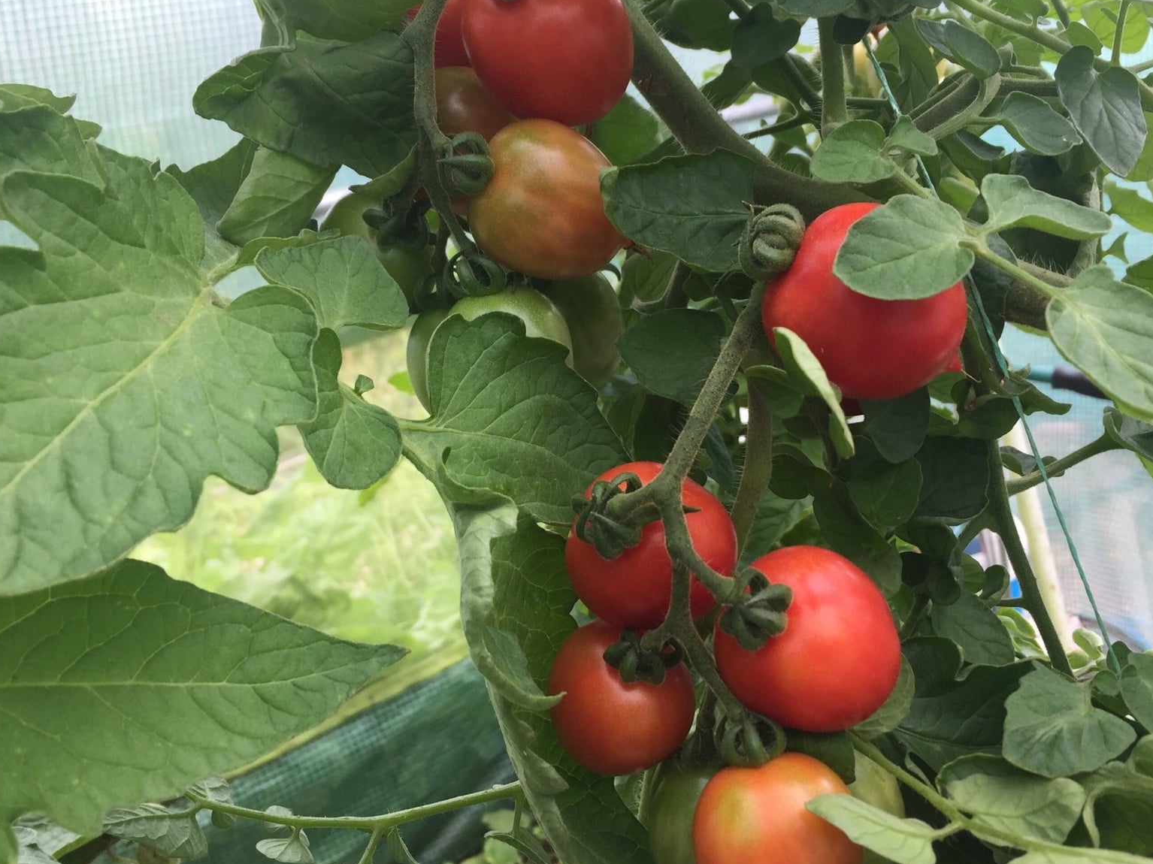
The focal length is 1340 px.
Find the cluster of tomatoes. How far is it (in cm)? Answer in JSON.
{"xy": [776, 681], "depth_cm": 27.8}
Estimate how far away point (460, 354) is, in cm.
30.1
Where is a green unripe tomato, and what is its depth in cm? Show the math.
Position in the image: (473, 310)
Edges: (409, 352), (553, 306)
Size in pixels = sqrt((553 - 409)**2 + (352 - 306)**2) = 151 px
Physical size ~ 3.7 cm
Depth = focal length * physical size / size in pixels = 1340 * 3.7 / 151 = 32.8 cm
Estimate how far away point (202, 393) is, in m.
0.24
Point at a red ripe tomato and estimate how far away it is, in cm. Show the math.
Position in the image: (860, 319)
Edges: (788, 268), (941, 372)
Size in pixels = sqrt((941 - 788)**2 + (372 - 268)**2) = 185 px
Physical size ~ 3.8 cm
Depth = focal length * physical size / size in pixels = 1340 * 3.8 / 185 = 27.5 cm
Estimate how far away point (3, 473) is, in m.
0.22
